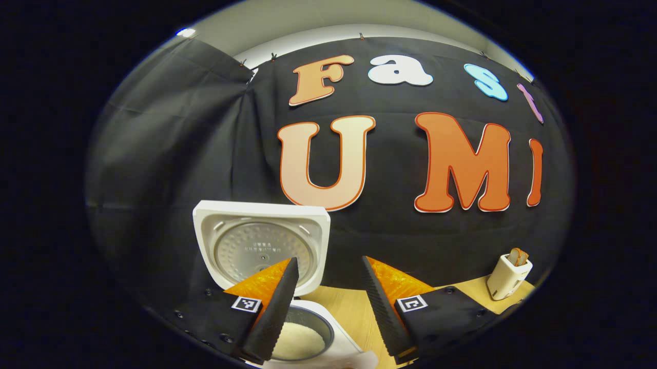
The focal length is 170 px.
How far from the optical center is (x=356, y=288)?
1.660ft

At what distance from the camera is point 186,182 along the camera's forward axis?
0.442 metres

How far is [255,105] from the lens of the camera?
2.131ft

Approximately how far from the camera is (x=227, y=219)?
22.2 cm

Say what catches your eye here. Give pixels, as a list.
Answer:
- rice cooker (308,343)

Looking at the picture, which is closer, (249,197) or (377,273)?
(377,273)

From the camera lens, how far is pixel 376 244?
17.21 inches

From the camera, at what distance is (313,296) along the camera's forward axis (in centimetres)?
49.3

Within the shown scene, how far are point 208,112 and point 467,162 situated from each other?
3.101 feet

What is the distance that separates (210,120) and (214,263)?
2.114 feet

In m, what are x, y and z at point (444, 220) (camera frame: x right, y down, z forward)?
(0.314, 0.101, 0.357)

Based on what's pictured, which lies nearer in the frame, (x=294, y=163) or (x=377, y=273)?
(x=377, y=273)

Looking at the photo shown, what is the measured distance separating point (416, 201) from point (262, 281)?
397 mm

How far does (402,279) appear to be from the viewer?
9.2 centimetres

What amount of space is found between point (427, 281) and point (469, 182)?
0.409 m

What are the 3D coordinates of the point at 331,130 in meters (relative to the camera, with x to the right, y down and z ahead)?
(0.010, -0.193, 0.468)

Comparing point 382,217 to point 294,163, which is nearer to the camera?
point 382,217

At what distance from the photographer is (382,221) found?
42.2 cm
